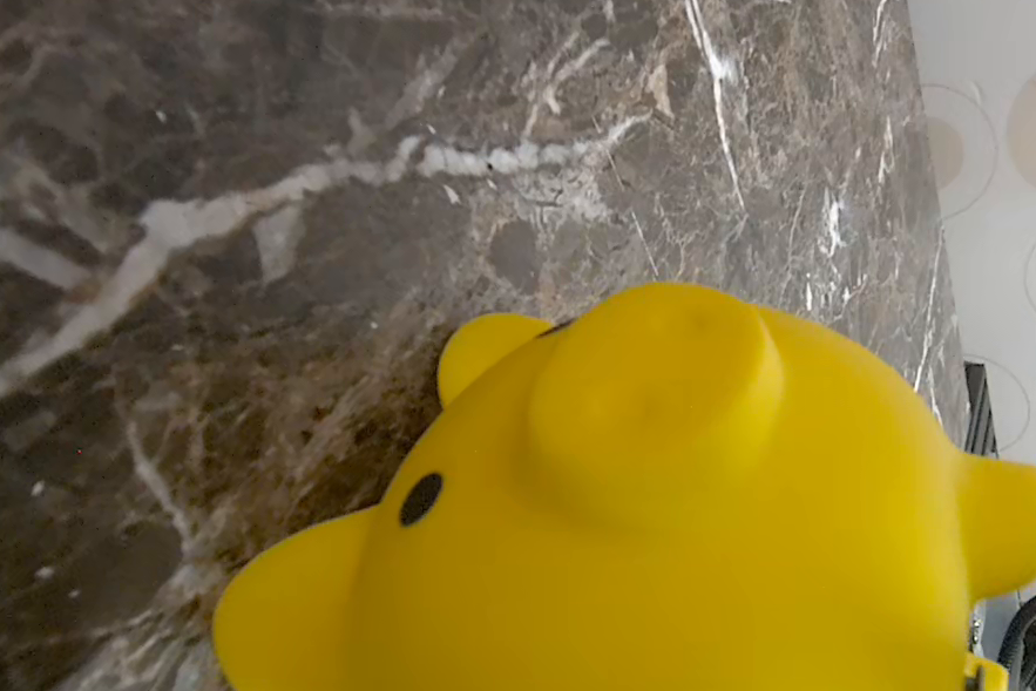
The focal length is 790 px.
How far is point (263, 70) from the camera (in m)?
0.131
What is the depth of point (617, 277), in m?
0.215
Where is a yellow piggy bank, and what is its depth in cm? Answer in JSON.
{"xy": [625, 647], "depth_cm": 8.3}
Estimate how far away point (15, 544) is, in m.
0.100
